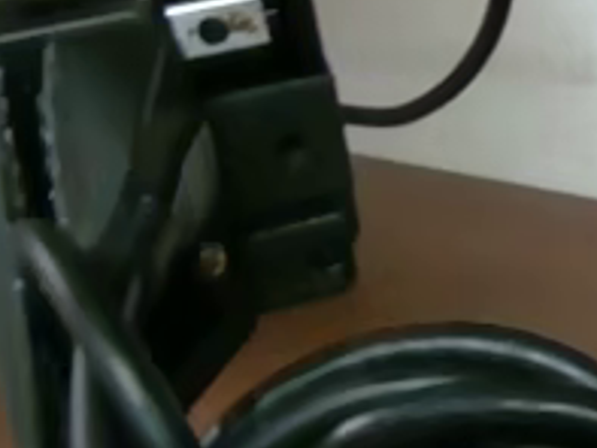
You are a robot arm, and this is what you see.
Operator: Which is farther away in this picture, point (577, 304) or point (237, 164)?
1) point (237, 164)
2) point (577, 304)
Robot: 2
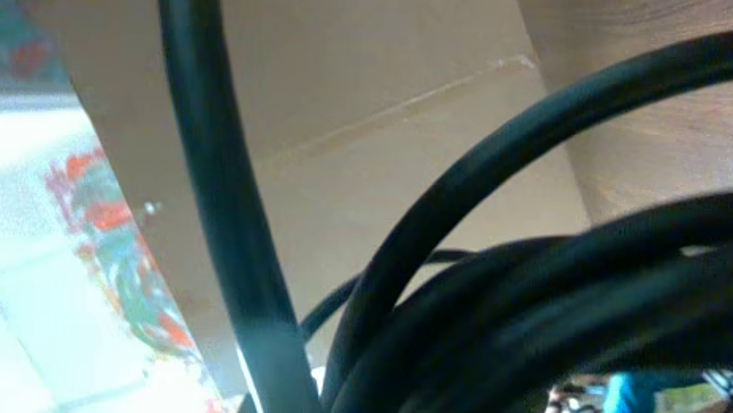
Operator: Which is farther away in this picture, point (187, 359) or point (375, 242)?
1) point (187, 359)
2) point (375, 242)
Robot: 1
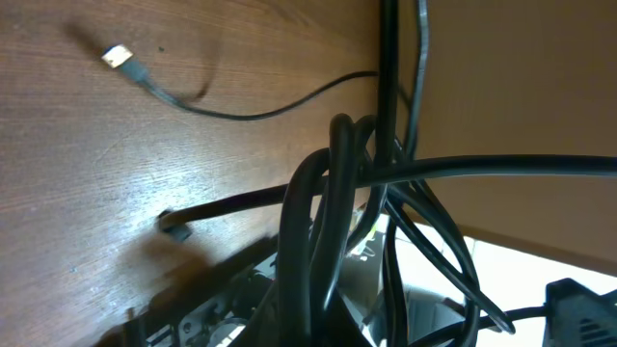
Operator: Which is farther away in this picture, point (518, 144) or point (137, 105)?
1) point (518, 144)
2) point (137, 105)
Robot: 1
